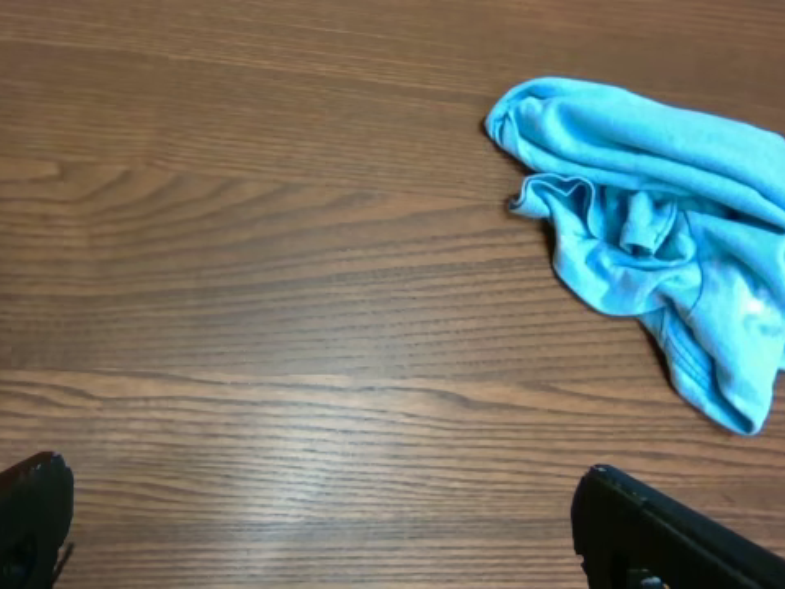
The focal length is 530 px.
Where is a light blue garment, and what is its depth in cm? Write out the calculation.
Position in the image: (697, 218)
Endpoints: (605, 311), (775, 134)
Size in pixels = √((775 - 605)² + (311 - 134)²) = 245 px
Actual size ≈ 16.4 cm
Depth = focal length · actual size / size in pixels = 530 · 16.4 / 245 = 35.5 cm
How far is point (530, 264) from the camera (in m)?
0.340
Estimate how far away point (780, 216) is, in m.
0.321
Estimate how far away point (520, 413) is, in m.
0.301
